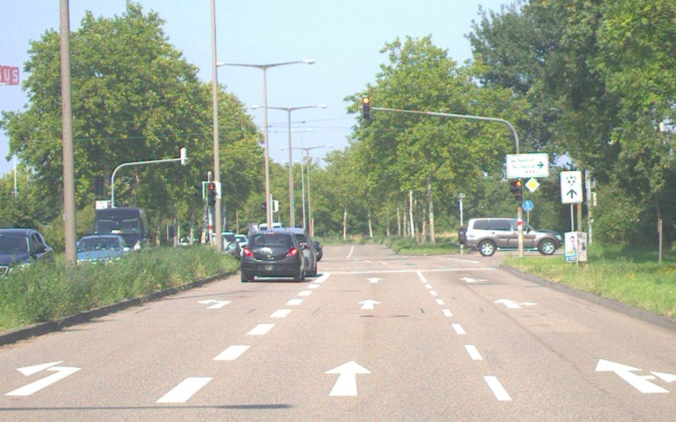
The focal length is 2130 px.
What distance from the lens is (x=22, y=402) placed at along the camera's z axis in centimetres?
1870

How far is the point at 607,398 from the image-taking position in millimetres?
18935

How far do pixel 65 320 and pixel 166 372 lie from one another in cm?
915

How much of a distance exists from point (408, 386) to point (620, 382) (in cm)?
211

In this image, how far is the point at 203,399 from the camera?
19.0 metres

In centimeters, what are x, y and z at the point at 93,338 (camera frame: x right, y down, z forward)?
(-326, 170, 2866)

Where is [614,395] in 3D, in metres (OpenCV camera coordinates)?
(2.50, 1.66, 19.15)

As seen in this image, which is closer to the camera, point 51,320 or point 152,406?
point 152,406

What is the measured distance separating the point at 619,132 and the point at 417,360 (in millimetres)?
38609

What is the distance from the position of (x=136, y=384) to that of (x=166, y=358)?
4085 mm

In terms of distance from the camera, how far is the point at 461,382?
20757 millimetres

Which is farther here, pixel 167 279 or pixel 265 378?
pixel 167 279

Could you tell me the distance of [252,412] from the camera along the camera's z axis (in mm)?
17726

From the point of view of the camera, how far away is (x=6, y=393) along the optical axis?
19470 millimetres

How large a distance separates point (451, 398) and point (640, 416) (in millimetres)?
2606

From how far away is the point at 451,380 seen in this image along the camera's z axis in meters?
21.1

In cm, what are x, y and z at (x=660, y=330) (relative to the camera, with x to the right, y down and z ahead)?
(461, 171, 3039)

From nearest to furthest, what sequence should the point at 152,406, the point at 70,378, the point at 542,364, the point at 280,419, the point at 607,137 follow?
the point at 280,419
the point at 152,406
the point at 70,378
the point at 542,364
the point at 607,137

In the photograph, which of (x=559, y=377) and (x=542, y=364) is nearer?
(x=559, y=377)

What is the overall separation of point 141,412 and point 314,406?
1538 mm

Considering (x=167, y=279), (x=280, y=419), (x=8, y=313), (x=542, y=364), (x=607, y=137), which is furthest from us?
(x=607, y=137)

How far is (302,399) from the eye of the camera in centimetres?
1888

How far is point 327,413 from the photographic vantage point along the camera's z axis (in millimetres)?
17546
